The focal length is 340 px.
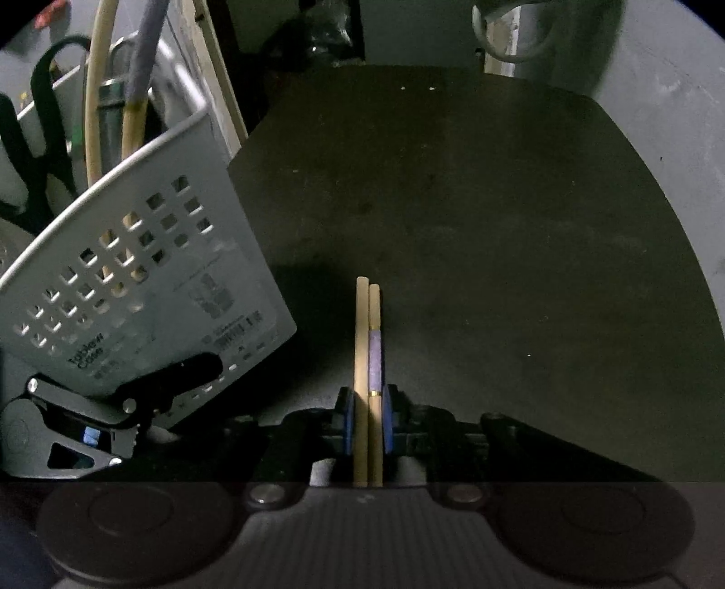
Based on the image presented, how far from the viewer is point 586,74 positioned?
1.250 ft

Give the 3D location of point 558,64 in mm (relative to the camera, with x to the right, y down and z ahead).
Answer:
(391, -518, 459)

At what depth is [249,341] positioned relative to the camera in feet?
0.59

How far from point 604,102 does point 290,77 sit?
1497 mm

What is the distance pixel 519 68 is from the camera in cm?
52.4

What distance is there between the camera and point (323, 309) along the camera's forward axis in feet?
0.74

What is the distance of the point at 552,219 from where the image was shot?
24.9cm

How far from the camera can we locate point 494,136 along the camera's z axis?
0.31 metres

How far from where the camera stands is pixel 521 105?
13.70 inches

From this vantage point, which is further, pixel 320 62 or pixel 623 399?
pixel 320 62

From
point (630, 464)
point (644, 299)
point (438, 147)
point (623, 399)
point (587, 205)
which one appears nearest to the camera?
point (630, 464)

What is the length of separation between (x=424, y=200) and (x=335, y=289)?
0.366ft

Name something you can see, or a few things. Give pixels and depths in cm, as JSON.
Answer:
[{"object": "tabletop", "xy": [476, 227], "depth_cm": 25.0}]

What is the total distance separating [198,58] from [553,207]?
0.90 m

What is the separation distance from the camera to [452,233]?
24.9cm

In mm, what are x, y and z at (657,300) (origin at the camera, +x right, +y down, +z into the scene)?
(240, -13, 202)

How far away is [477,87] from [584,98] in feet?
0.66

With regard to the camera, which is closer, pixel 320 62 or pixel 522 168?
pixel 522 168
